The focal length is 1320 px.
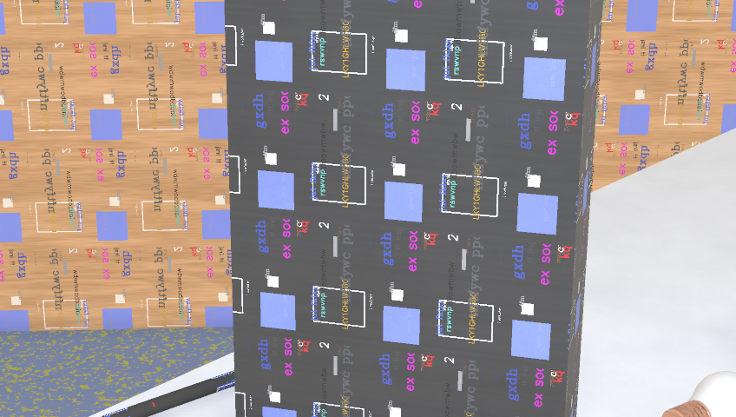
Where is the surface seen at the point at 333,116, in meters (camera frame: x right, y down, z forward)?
(-0.015, -0.039, 0.567)

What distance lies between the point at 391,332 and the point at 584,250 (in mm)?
98

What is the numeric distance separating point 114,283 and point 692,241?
7.301 feet

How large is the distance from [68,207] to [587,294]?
224.7 centimetres

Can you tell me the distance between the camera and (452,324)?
583 mm

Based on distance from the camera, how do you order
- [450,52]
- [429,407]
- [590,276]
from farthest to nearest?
[590,276] → [429,407] → [450,52]

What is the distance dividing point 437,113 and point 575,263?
0.288 ft

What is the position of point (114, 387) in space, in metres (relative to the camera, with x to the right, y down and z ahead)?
(-0.524, 0.370, 2.723)

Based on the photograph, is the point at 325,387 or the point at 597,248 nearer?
the point at 325,387

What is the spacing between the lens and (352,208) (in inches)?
22.76

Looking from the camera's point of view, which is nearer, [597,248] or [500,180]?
[500,180]

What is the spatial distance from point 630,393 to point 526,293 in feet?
0.456

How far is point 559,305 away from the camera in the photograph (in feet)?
1.861

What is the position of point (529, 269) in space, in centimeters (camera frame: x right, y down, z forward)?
(6.9, 2.6, 56.6)

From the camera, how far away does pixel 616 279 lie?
0.826 metres

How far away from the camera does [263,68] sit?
56.9 centimetres

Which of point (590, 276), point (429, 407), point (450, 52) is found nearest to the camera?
point (450, 52)

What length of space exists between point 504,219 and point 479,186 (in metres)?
0.018

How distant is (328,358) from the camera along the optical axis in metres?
0.605

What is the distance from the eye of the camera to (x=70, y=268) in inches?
116.17

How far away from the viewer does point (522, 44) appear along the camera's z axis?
0.536m

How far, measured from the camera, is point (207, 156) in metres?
2.888
